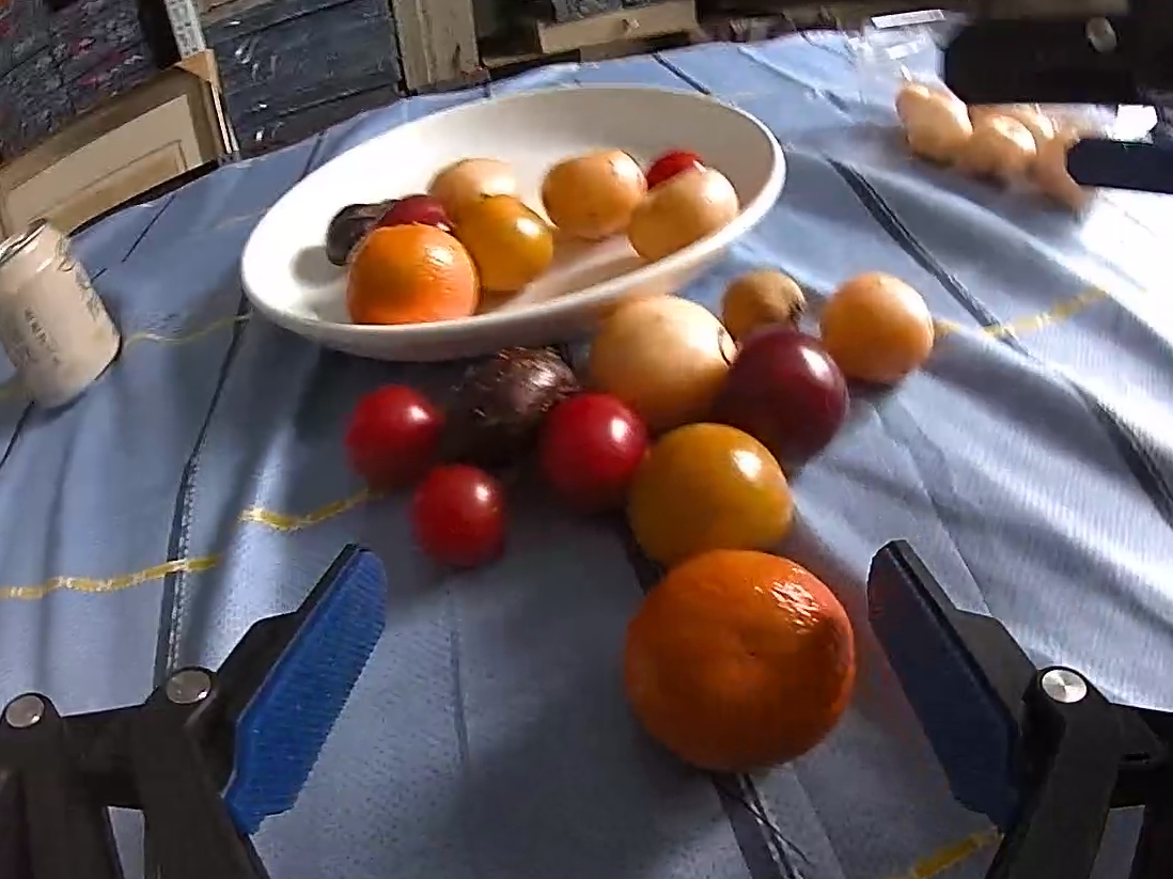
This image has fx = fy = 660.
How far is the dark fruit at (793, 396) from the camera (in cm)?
18.1
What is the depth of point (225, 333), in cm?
28.4
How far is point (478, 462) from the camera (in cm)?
17.8
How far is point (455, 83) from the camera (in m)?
1.284
